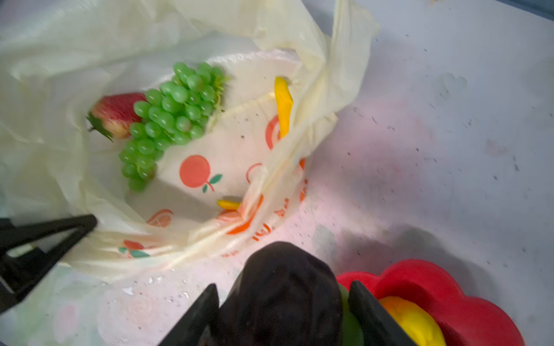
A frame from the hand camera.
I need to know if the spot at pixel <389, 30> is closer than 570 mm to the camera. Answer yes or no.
yes

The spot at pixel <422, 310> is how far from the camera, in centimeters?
19.9 cm

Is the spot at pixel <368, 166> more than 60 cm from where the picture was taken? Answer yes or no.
no

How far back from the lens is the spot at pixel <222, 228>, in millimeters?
189 mm

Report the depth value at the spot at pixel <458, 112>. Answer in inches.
11.2 in

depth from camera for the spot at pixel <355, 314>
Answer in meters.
0.083 m

